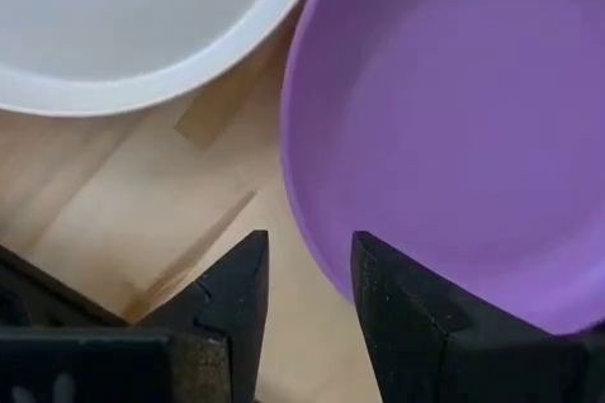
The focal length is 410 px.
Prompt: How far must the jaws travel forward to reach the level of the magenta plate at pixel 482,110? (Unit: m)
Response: 0.085 metres

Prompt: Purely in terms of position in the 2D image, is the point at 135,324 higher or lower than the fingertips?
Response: lower

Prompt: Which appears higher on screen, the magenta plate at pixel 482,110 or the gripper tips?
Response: the magenta plate at pixel 482,110

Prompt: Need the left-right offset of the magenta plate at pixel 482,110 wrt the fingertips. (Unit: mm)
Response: 81 millimetres to the right

